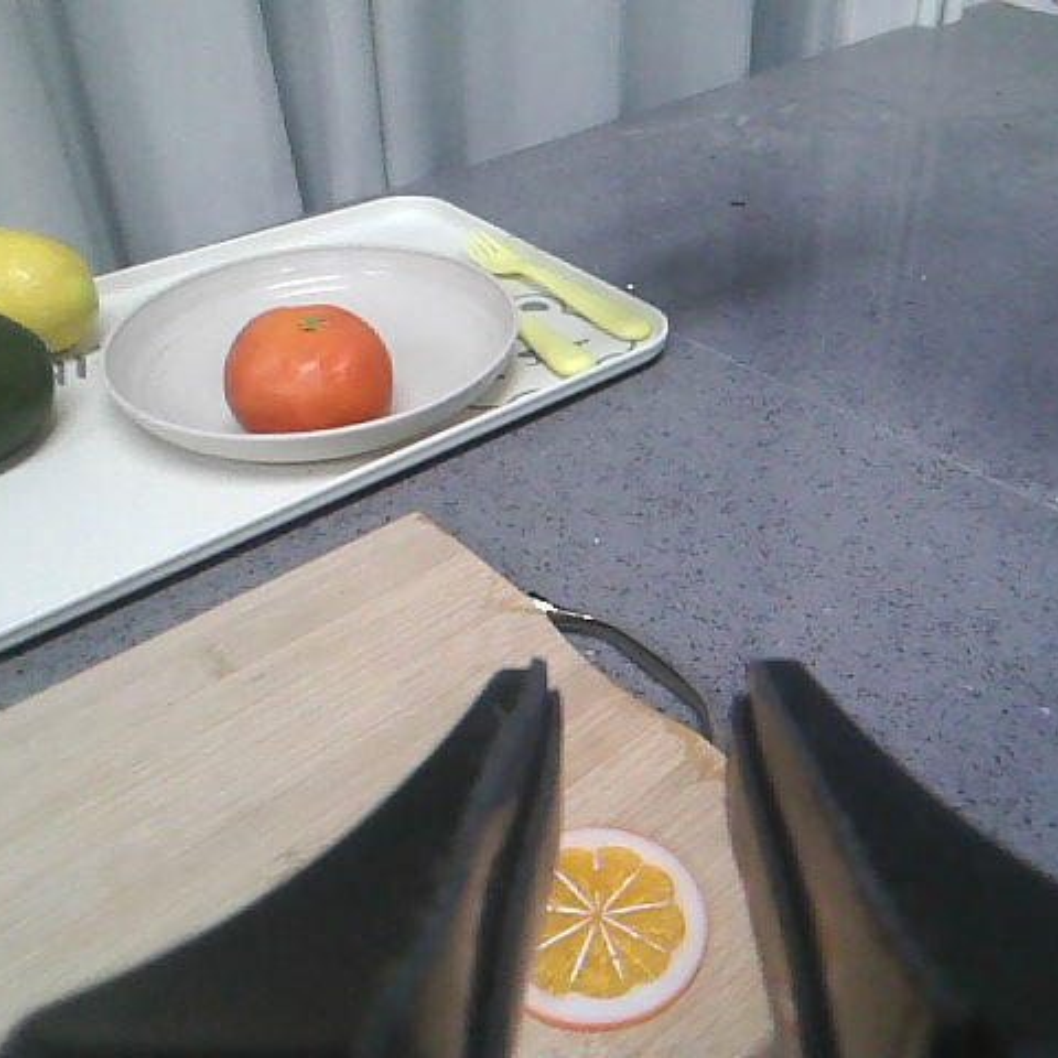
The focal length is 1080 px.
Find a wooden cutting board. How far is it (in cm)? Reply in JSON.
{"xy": [142, 799], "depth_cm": 32.6}
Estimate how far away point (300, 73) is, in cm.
71.3
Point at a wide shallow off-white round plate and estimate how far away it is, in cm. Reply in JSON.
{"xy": [446, 318], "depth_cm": 59.7}
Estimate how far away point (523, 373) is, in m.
0.554
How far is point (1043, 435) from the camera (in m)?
0.513
